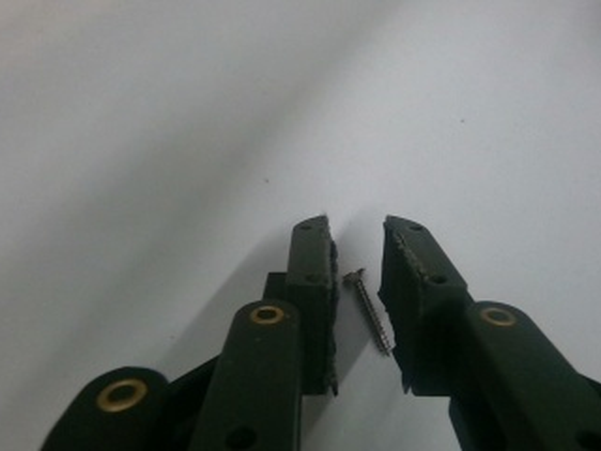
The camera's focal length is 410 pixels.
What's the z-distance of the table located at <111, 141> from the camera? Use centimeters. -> 13.2
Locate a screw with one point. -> <369, 311>
